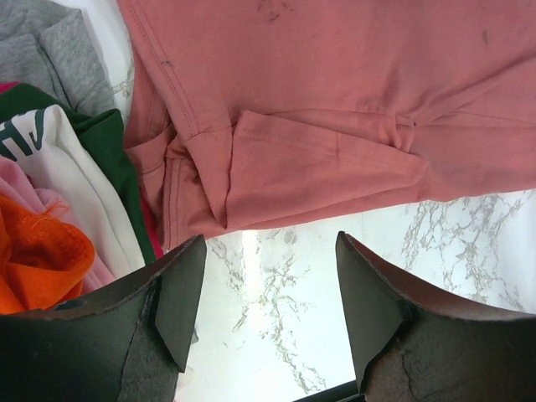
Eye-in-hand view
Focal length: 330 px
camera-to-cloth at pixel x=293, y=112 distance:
28.9 cm.
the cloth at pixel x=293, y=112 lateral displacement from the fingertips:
Right: 2.0 cm.
